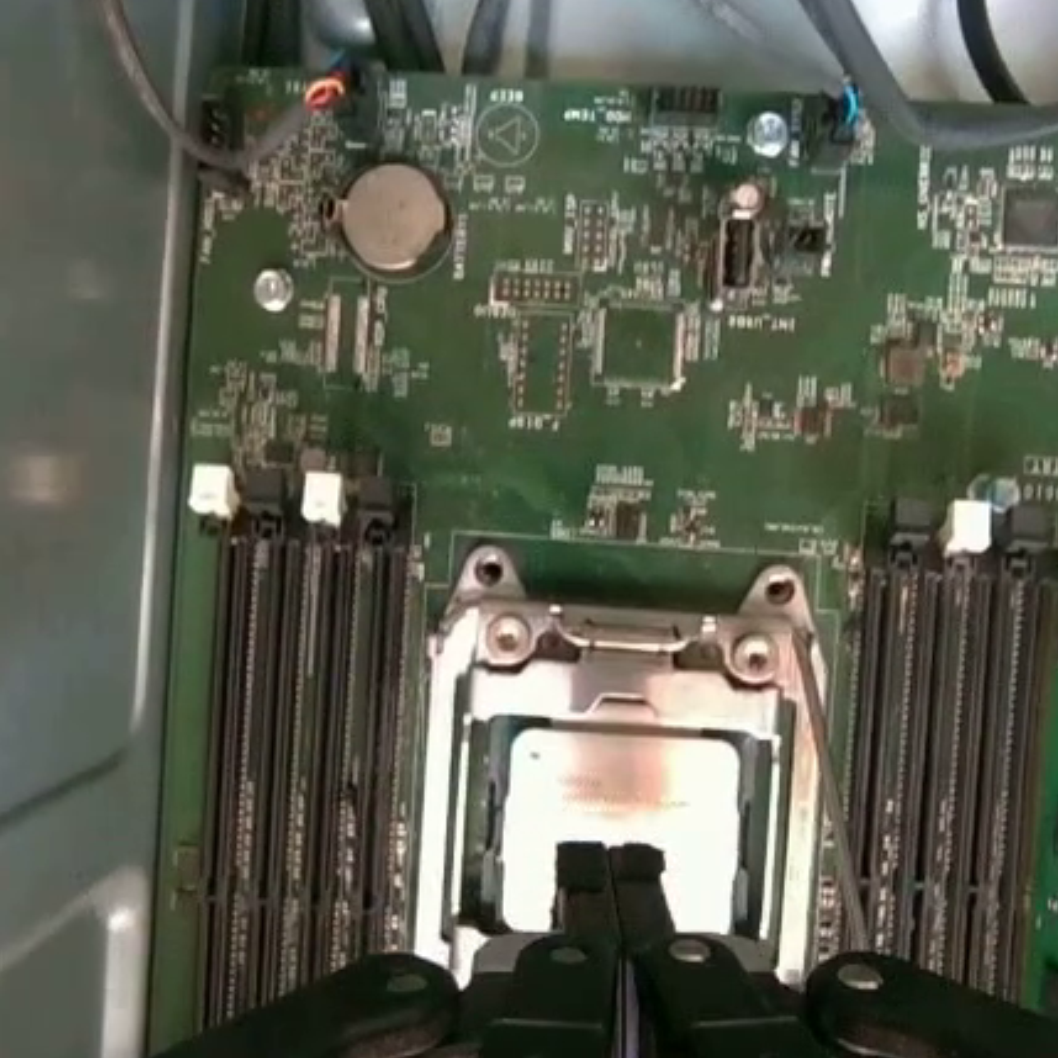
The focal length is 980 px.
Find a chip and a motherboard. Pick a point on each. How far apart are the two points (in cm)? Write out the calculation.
Chip: at (1032, 210), depth: about 18.7 cm
Motherboard: at (691, 469), depth: about 18.9 cm
Offset in the image plane: about 8.2 cm
Depth offset = 18.9 - 18.7 = 0.2 cm
Total distance = sqrt(offset in the image plane^2 + depth offset^2) = sqrt(8.2^2 + 0.2^2) = 8.2 cm
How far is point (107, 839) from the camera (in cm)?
17.7
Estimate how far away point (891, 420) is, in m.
0.19
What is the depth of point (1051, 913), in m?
0.17
